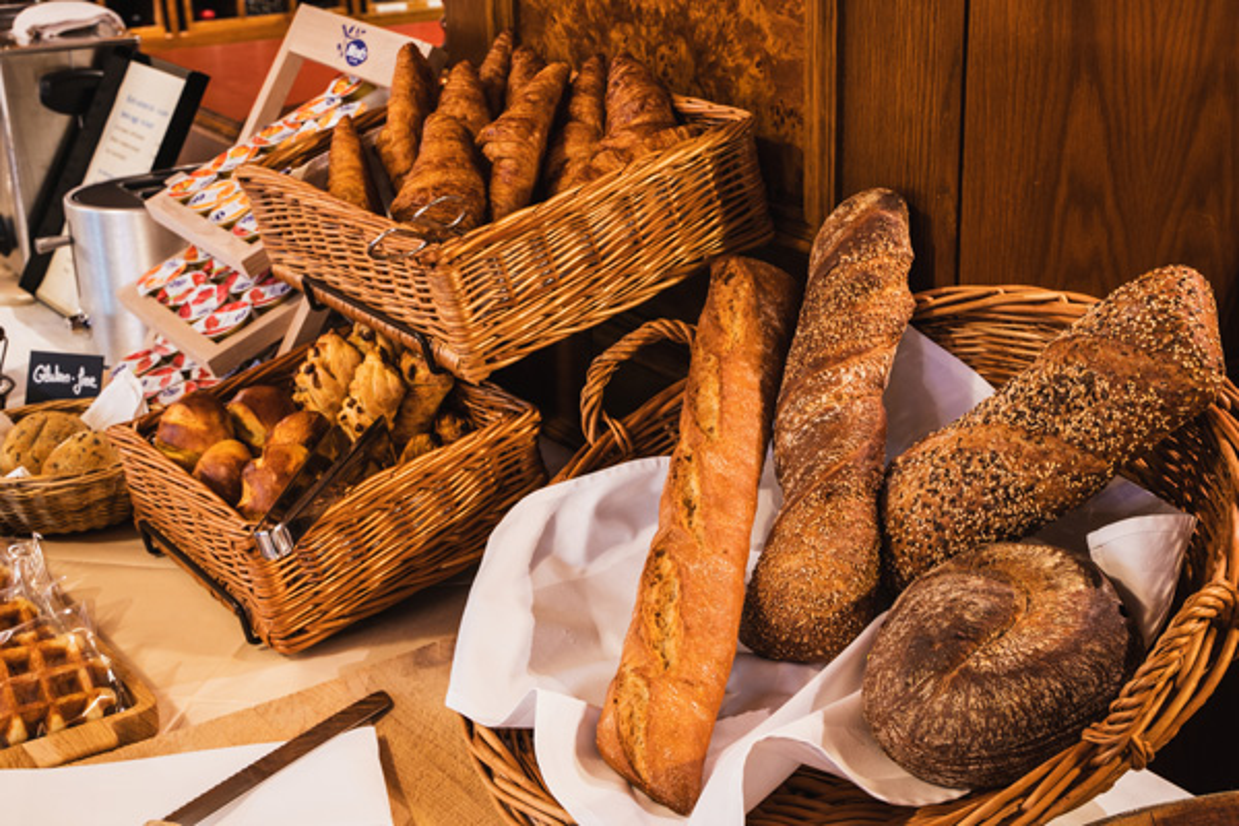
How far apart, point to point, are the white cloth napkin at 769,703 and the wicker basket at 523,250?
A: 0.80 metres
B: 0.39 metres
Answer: B
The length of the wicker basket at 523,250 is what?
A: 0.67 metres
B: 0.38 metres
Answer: B
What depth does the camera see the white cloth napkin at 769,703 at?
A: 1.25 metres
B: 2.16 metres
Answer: A
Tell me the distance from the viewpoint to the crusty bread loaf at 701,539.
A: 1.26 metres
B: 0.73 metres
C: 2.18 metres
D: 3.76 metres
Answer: A
